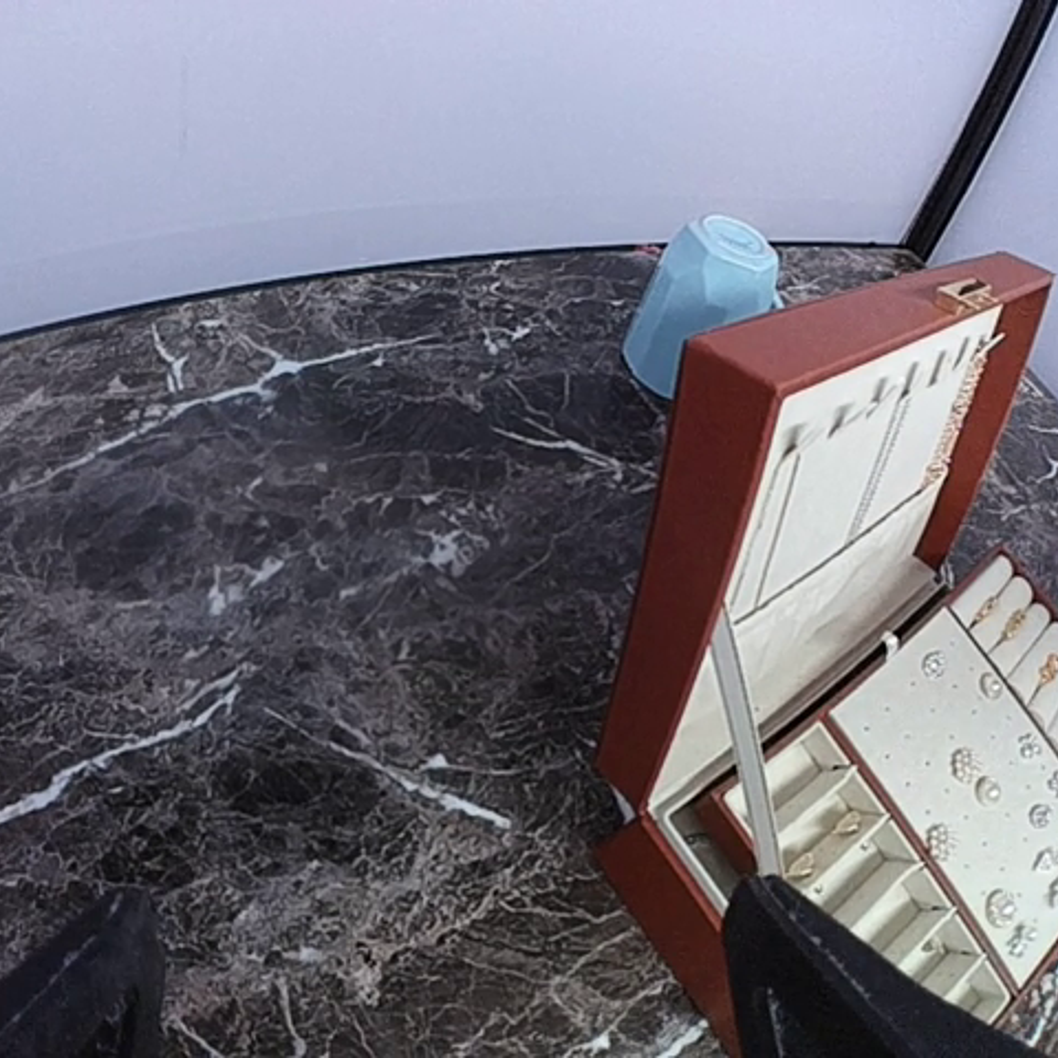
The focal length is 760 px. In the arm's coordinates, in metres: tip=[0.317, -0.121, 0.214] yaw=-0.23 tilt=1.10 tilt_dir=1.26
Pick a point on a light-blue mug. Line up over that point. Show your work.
Light-blue mug: at (715, 276)
Going straight down, the gripper lands at: (365, 1003)
Error right in the picture ≈ 0.183 m
Error up in the picture ≈ 0.357 m
Picture right, in the arm's axes = (cos(yaw), sin(yaw)) = (cos(-0.23), sin(-0.23)) = (0.974, -0.228)
Picture up, in the arm's axes = (-sin(yaw), cos(yaw)) = (0.228, 0.974)
Move = error right × picture right + error up × picture up = 0.183 × (0.974, -0.228) + 0.357 × (0.228, 0.974) = (0.260, 0.306) m
Goal = tip + move = (0.317, -0.121) + (0.260, 0.306) = (0.577, 0.185) m
Distance to move = √(0.260² + 0.306²) = 0.402 m
Lined up to begin with (within 0.02 m)? 0.402 ≥ 0.02, so no
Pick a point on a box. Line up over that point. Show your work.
Box: at (955, 794)
Going straight down, the gripper lands at: (365, 1003)
Error right in the picture ≈ 0.229 m
Error up in the picture ≈ 0.052 m
Picture right, in the arm's axes = (cos(yaw), sin(yaw)) = (cos(-0.23), sin(-0.23)) = (0.974, -0.228)
Picture up, in the arm's axes = (-sin(yaw), cos(yaw)) = (0.228, 0.974)
Move = error right × picture right + error up × picture up = 0.229 × (0.974, -0.228) + 0.052 × (0.228, 0.974) = (0.235, -0.002) m
Goal = tip + move = (0.317, -0.121) + (0.235, -0.002) = (0.552, -0.123) m
Distance to move = √(0.235² + (-0.002)²) = 0.235 m
Lined up to begin with (within 0.02 m)? 0.235 ≥ 0.02, so no
